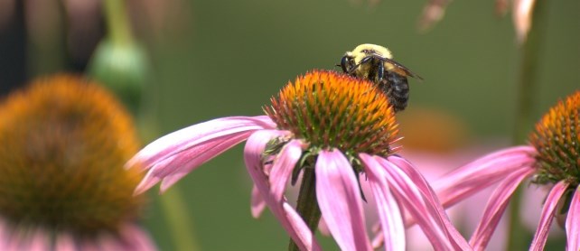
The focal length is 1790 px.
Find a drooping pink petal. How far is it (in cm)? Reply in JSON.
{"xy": [196, 137], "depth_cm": 38.6}
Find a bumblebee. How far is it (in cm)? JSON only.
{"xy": [379, 71], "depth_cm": 44.5}
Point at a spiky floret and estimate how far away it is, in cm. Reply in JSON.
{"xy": [336, 113], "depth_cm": 41.2}
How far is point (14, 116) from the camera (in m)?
0.590
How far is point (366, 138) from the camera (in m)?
0.404
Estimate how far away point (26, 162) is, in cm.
58.1
